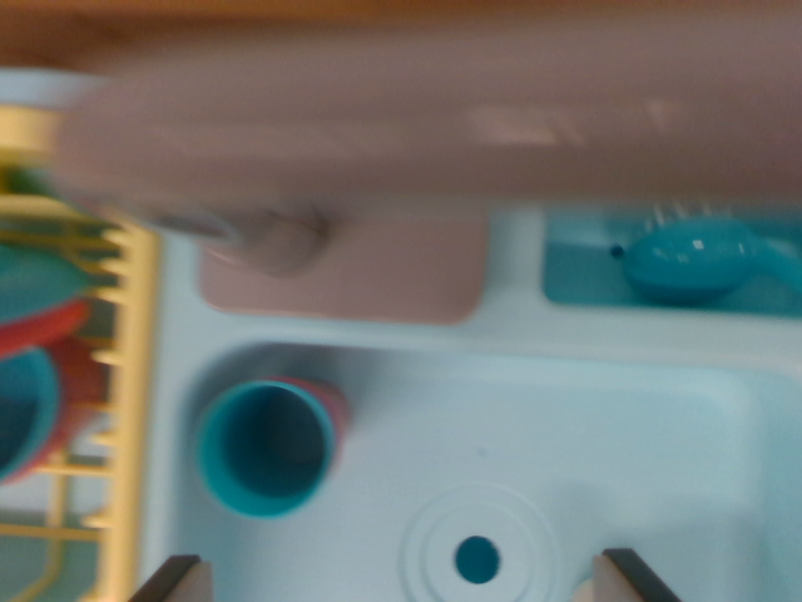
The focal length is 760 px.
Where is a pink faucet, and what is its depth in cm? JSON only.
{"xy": [426, 119], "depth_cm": 6.2}
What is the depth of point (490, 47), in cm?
6.0
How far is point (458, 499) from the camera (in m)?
0.298
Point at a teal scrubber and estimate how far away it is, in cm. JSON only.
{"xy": [689, 256], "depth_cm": 23.8}
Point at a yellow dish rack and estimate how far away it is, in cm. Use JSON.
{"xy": [124, 375], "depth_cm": 23.3}
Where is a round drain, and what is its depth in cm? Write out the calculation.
Location: (475, 558)
Endpoints: (455, 559), (499, 559)
Size in the image = 499 - 455 = 44 px
Actual size ~ 1.7 cm
Distance = focal length * actual size / size in the image = 760 * 1.7 / 44 = 29.4 cm
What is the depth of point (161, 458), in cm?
23.8
